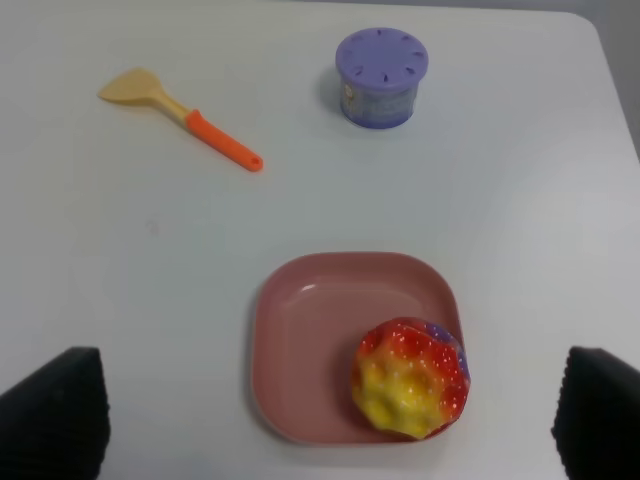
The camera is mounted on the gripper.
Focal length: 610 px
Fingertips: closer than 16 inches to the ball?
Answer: yes
